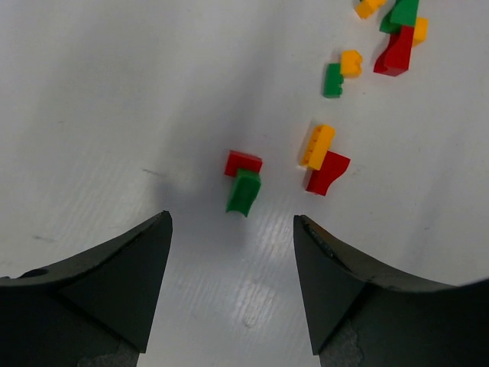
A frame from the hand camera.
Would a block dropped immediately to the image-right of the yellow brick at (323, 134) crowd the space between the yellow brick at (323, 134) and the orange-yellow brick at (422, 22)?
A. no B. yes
B.
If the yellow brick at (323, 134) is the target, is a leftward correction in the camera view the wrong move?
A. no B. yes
B.
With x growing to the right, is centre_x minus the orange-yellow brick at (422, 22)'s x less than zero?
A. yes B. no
A.
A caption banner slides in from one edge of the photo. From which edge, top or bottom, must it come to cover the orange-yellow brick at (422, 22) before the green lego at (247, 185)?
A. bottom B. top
B.
